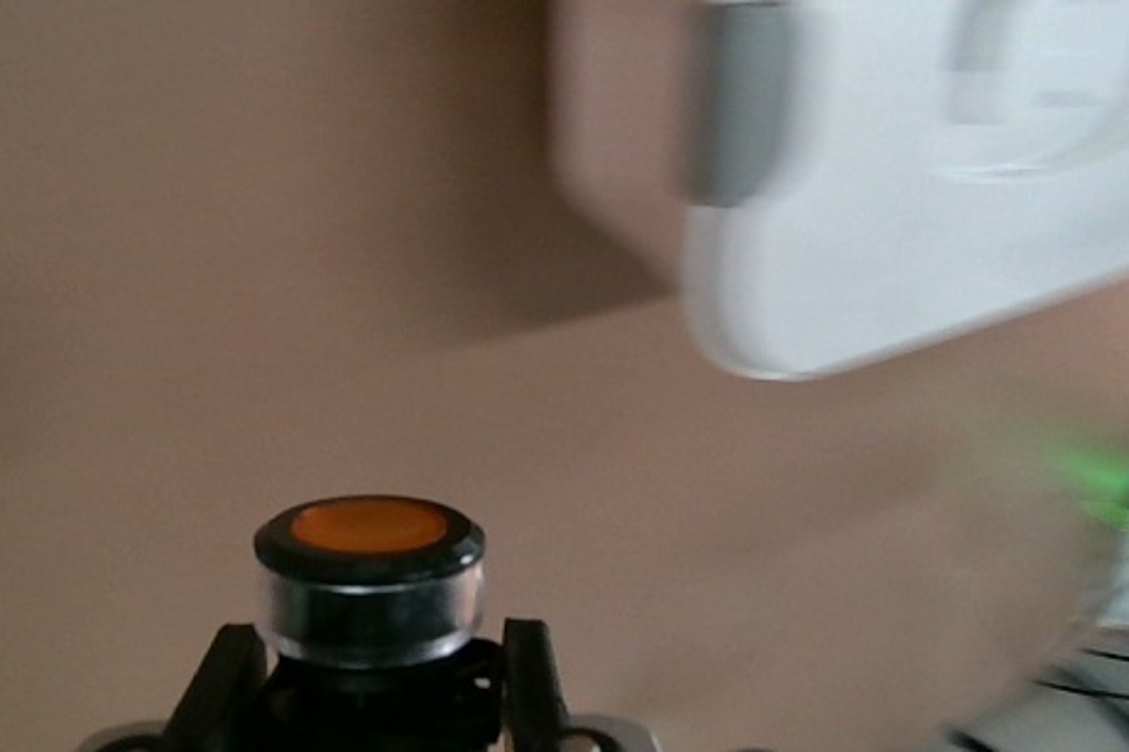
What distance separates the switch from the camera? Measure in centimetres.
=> 12.6 cm or so.
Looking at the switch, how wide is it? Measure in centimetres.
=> It's about 3.0 cm across.
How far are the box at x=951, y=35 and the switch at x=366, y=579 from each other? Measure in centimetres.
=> Straight line: 31.8 cm.
